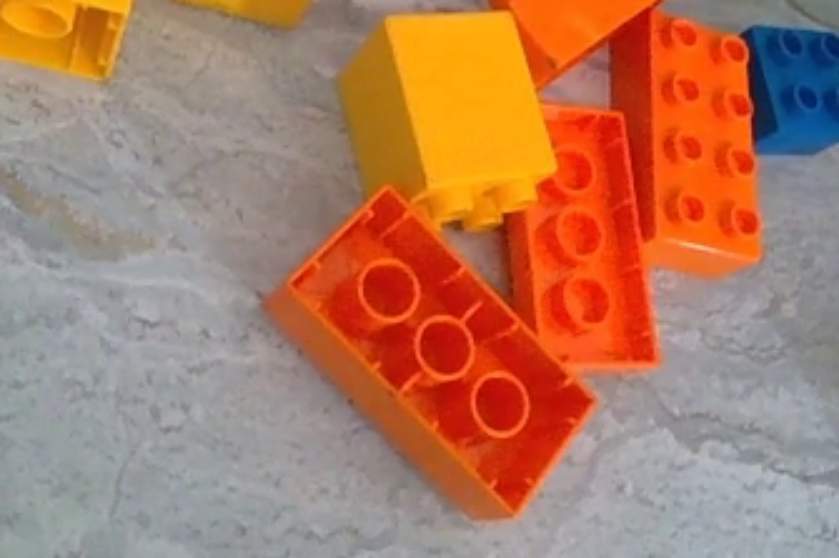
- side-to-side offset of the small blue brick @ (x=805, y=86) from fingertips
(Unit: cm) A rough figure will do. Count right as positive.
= 9
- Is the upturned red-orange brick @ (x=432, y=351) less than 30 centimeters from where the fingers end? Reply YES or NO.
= YES
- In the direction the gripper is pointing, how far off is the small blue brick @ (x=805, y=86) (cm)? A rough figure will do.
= 18
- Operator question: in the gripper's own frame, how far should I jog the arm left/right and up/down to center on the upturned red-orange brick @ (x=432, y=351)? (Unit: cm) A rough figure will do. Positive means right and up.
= [-1, -5]
